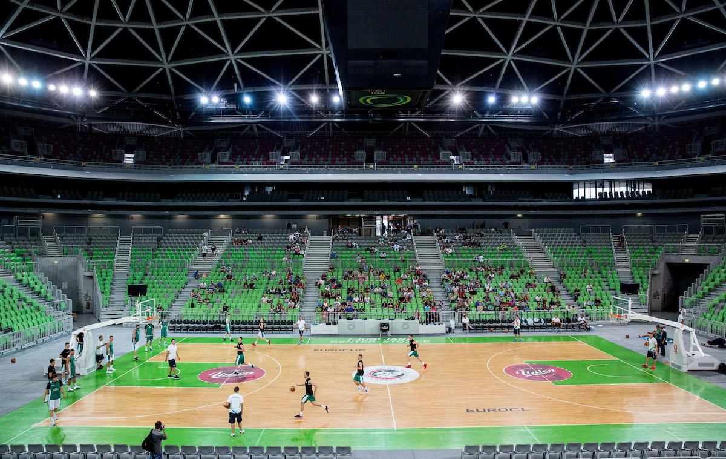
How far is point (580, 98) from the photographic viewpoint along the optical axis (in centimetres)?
4409

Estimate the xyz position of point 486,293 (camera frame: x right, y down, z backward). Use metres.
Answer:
(9.30, 4.80, -35.50)

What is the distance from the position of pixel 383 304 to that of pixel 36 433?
866 inches

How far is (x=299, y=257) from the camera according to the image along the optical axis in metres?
41.2

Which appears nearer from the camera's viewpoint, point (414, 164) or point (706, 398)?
point (706, 398)

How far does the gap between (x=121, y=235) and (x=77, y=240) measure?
670 centimetres

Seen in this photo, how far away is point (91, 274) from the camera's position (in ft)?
125

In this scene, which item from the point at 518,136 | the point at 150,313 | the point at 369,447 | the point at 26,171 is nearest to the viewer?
the point at 369,447

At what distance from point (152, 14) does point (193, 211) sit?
21216 mm

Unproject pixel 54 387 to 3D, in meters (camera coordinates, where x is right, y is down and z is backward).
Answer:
(-10.37, 5.32, -15.89)

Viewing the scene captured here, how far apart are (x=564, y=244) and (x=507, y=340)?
19455mm

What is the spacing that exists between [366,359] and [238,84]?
96.0 ft

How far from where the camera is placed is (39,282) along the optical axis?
3362 cm

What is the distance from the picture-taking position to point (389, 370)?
2267 centimetres

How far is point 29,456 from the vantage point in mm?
11945

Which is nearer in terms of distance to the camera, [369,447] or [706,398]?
[369,447]

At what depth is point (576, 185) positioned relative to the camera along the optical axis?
50.8 m

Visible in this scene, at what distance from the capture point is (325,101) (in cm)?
4484

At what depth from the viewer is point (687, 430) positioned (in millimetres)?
15289

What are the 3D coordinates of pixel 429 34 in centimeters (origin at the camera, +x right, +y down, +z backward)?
(175, -515, -1248)

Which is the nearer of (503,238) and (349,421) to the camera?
(349,421)

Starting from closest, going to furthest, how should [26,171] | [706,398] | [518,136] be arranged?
[706,398], [26,171], [518,136]

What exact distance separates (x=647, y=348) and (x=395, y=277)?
17.9m
